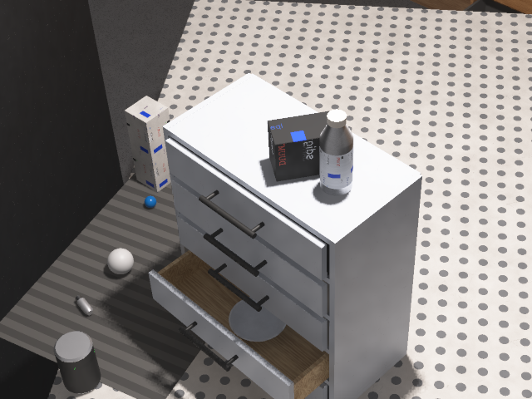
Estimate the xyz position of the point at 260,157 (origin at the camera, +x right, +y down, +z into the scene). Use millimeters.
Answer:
(-9, -72, 1721)

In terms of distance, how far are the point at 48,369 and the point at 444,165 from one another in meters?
1.334

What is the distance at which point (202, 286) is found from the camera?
79.22 inches

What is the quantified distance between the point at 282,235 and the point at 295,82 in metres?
1.068

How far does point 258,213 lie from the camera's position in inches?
65.88

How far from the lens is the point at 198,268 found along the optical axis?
2.040m

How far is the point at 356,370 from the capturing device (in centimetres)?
186.6

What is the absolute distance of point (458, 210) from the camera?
228.9cm

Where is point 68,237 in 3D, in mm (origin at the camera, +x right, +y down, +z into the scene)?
(-597, 114, 3043)

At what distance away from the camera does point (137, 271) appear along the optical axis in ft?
7.206

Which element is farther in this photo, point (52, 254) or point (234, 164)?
point (52, 254)

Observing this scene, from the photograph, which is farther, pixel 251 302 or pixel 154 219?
pixel 154 219

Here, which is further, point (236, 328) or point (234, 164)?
point (236, 328)

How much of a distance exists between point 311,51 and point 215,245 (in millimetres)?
1113

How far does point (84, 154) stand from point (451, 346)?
1519 mm

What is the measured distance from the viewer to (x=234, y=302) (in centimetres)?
197.9

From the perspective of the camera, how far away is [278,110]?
5.942ft
